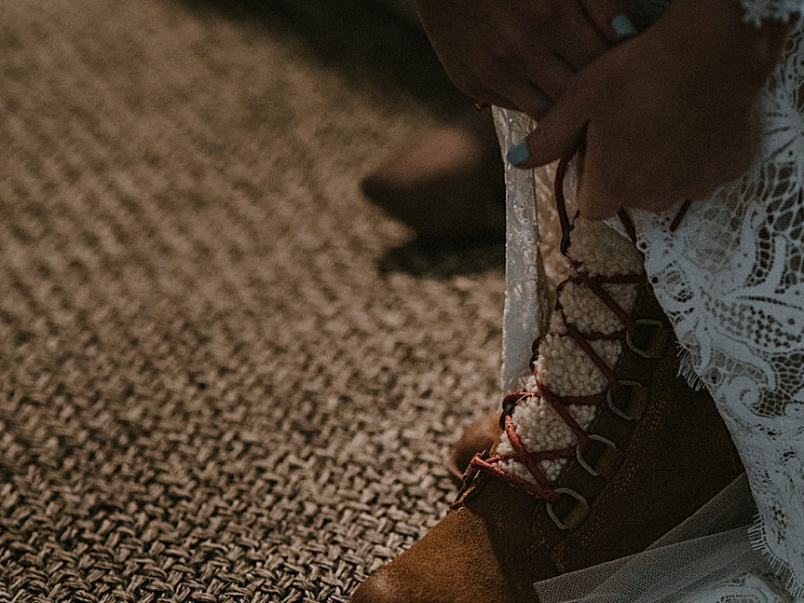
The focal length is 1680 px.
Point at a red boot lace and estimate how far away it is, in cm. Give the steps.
Position in the image: (550, 395)
Endpoints: (529, 492), (619, 213)
Size in the image = √((619 - 529)² + (492 - 213)²) = 293 px
Actual size ≈ 18.6 cm
Distance = focal length · actual size / size in the image = 1680 · 18.6 / 293 = 106.6 cm
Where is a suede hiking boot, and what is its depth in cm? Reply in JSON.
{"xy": [554, 485], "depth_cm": 107.2}
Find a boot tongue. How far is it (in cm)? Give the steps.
Position in the image: (573, 360)
Endpoints: (525, 486), (620, 236)
Size in the image = √((620 - 525)² + (486 - 236)²) = 267 px
Actual size ≈ 17.0 cm
Distance = focal length · actual size / size in the image = 1680 · 17.0 / 267 = 107.0 cm
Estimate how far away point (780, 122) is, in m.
0.934
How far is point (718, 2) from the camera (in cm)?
88.0
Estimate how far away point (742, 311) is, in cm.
95.7
